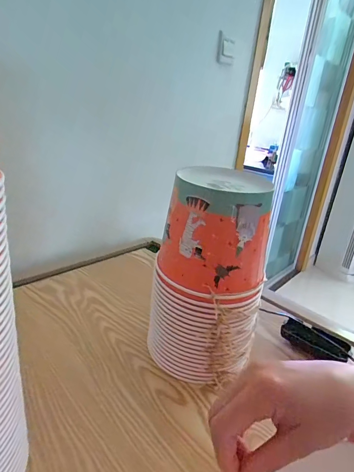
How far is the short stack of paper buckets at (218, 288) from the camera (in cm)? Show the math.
Opposite edges: (230, 169), (187, 382)
Real size ≈ 31.4 cm
Size in the image = √((230 − 187)² + (382 − 169)²) = 217 px
Focal length ≈ 320 px
Distance = focal length × real size / size in the image = 320 × 31.4 / 217 = 46.3 cm
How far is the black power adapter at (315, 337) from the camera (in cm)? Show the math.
Opposite edges: (281, 325), (352, 358)
Real size ≈ 13.2 cm
Size in the image = √((352 − 281)² + (358 − 325)²) = 78 px
Distance = focal length × real size / size in the image = 320 × 13.2 / 78 = 54.2 cm
